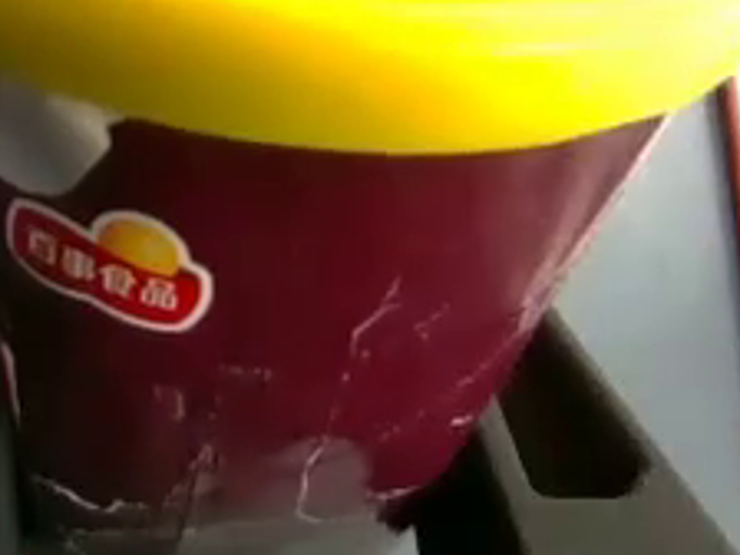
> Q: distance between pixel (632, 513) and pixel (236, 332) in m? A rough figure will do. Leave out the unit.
0.03
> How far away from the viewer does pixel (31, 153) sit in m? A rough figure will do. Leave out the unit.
0.06
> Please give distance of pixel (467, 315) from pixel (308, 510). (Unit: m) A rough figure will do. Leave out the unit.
0.02
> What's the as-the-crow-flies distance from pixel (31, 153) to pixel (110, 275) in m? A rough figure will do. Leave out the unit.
0.01
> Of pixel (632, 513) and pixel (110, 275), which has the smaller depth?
pixel (110, 275)
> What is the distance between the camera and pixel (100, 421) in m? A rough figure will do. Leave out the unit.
0.07
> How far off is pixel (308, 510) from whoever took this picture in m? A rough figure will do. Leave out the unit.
0.08
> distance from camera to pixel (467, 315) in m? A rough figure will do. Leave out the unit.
0.07
